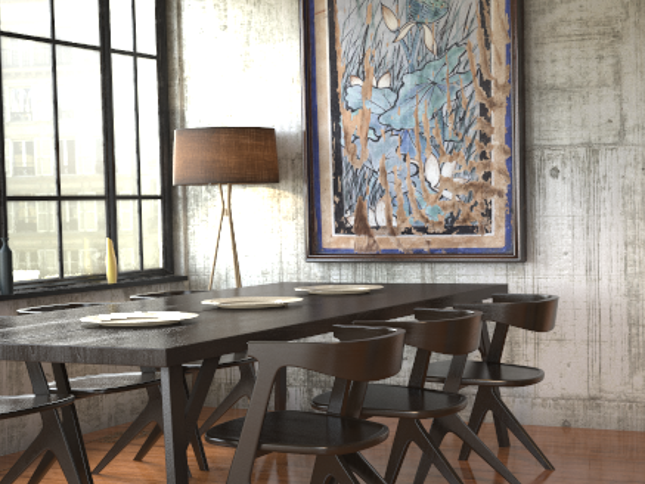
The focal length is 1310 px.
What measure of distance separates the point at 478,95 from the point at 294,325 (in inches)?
142

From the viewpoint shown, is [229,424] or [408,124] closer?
[229,424]

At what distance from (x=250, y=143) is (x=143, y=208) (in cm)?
114

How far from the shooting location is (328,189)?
30.6ft

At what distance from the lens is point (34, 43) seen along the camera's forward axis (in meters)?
8.63

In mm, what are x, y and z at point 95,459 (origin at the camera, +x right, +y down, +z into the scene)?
(-1377, 1321, 7938)

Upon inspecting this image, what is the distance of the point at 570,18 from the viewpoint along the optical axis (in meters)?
8.53

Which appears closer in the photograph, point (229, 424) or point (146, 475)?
point (229, 424)

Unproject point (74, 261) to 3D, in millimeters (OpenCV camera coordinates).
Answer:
(-1686, 138, 8959)

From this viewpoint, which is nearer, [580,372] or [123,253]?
[580,372]

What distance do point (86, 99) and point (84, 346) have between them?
4416 millimetres

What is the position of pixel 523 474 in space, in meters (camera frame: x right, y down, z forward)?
(1.11, 1.29, 7.17)

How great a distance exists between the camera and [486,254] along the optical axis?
8.76m

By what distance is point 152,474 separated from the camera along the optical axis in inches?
293

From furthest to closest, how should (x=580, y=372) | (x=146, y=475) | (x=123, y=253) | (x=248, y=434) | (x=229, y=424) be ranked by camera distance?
(x=123, y=253) > (x=580, y=372) > (x=146, y=475) > (x=229, y=424) > (x=248, y=434)

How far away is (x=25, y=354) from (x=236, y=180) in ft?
13.1

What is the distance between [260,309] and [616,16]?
3.38 meters

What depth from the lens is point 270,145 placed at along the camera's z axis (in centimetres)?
916

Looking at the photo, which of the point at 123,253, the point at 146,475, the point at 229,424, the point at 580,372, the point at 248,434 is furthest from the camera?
the point at 123,253

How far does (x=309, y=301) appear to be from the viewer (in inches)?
273

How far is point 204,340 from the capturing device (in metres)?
5.06

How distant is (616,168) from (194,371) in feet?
9.88

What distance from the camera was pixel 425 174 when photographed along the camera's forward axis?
898 centimetres
